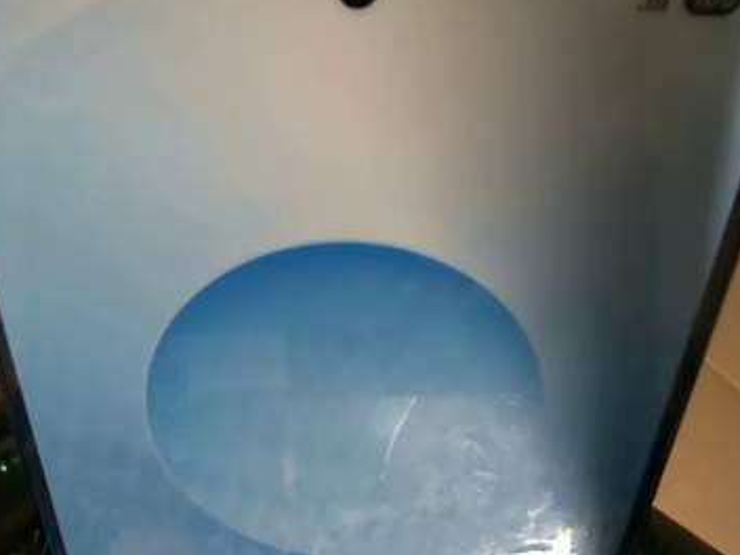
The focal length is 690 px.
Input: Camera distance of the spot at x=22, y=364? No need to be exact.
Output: around 3 inches
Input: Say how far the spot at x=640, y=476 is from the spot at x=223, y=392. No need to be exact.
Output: around 2 inches
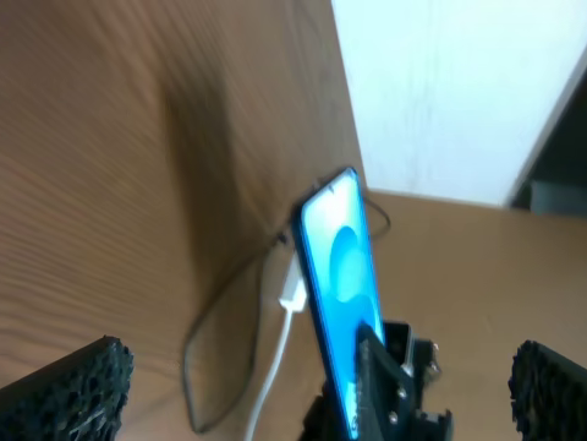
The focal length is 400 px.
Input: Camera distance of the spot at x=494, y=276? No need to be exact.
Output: around 36 inches
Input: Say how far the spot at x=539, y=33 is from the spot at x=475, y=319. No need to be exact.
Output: around 24 inches
